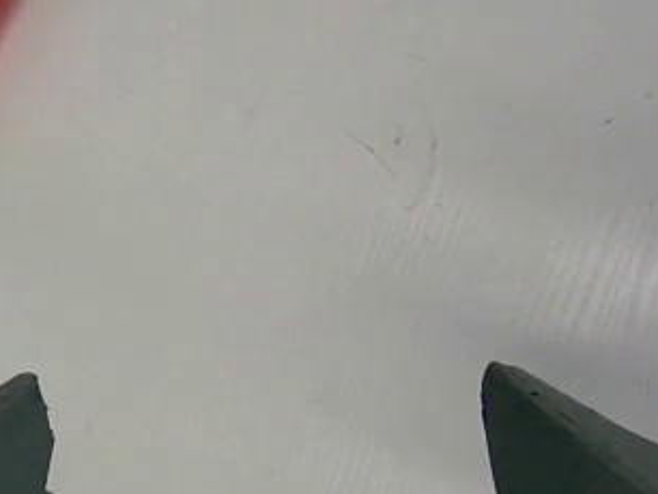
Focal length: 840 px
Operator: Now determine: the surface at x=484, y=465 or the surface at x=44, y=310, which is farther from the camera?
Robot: The surface at x=44, y=310.
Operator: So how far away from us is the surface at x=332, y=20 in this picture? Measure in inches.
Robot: 15.1 inches.
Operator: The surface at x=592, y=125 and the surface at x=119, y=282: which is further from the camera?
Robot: The surface at x=119, y=282.
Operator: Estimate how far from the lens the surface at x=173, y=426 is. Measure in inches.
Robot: 16.0 inches.
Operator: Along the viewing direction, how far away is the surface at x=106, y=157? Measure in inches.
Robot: 17.2 inches.
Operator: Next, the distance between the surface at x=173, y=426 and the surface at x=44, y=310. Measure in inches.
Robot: 4.1 inches.
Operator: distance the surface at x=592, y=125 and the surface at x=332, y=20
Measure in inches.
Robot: 5.0 inches.
